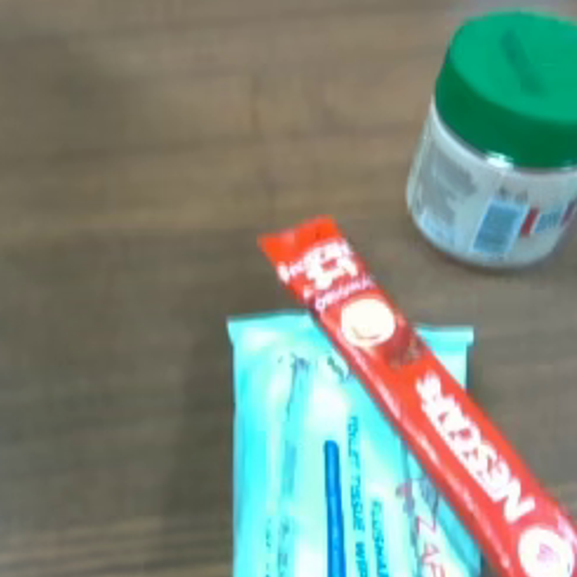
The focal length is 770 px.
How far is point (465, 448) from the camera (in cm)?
22.4
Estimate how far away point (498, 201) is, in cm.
28.2
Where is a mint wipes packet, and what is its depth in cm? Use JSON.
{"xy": [352, 540], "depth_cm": 20.7}
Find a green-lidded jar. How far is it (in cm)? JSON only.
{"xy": [535, 76], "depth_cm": 26.9}
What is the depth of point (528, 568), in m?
0.202
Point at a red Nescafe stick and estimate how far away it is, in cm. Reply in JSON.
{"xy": [556, 571], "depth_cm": 20.1}
